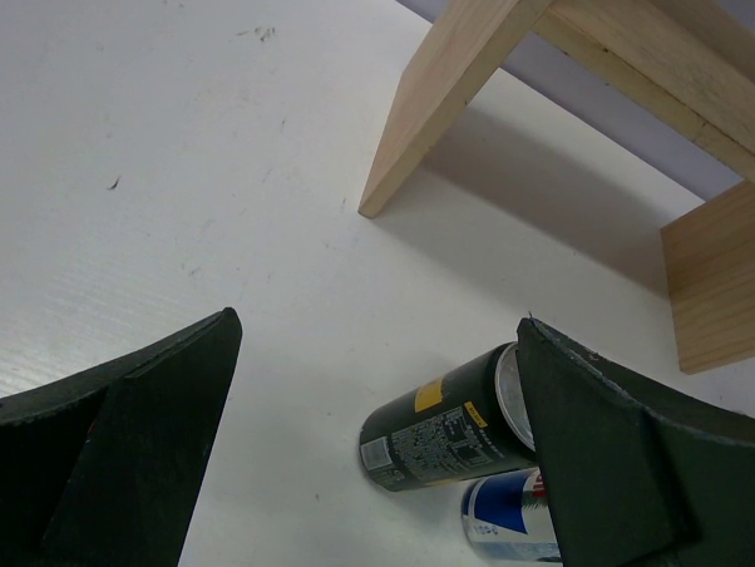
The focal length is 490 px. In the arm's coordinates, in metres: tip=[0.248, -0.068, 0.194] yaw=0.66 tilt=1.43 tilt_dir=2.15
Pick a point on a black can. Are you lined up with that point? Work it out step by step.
Black can: pixel (460, 428)
Going straight down, the gripper lands at: (238, 438)
Gap right in the image ≈ 0.078 m
Gap up in the image ≈ -0.009 m, after correcting for the viewing angle (in raw pixels, the point is above the landing spot)
Image right, in the arm's axes = (cos(yaw), sin(yaw)) = (cos(0.66), sin(0.66)) = (0.790, 0.613)
Image up, in the arm's axes = (-sin(yaw), cos(yaw)) = (-0.613, 0.790)
Move = gap right × image right + gap up × image up = 0.078 × (0.790, 0.613) + (-0.009) × (-0.613, 0.790) = (0.067, 0.041) m
Goal = tip + move = (0.248, -0.068) + (0.067, 0.041) = (0.315, -0.027) m
Length of the move = √(0.067² + 0.041²) = 0.079 m
Lined up (within 0.02 m)? 0.079 ≥ 0.02, so no
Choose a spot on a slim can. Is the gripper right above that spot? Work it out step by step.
Slim can: pixel (507, 522)
Going straight down, the gripper lands at: (238, 438)
Gap right in the image ≈ 0.154 m
Gap up in the image ≈ -0.043 m
Image right, in the arm's axes = (cos(yaw), sin(yaw)) = (cos(0.66), sin(0.66)) = (0.790, 0.613)
Image up, in the arm's axes = (-sin(yaw), cos(yaw)) = (-0.613, 0.790)
Move = gap right × image right + gap up × image up = 0.154 × (0.790, 0.613) + (-0.043) × (-0.613, 0.790) = (0.148, 0.060) m
Goal = tip + move = (0.248, -0.068) + (0.148, 0.060) = (0.396, -0.008) m
Length of the move = √(0.148² + 0.060²) = 0.160 m
Lined up (within 0.02 m)? 0.160 ≥ 0.02, so no
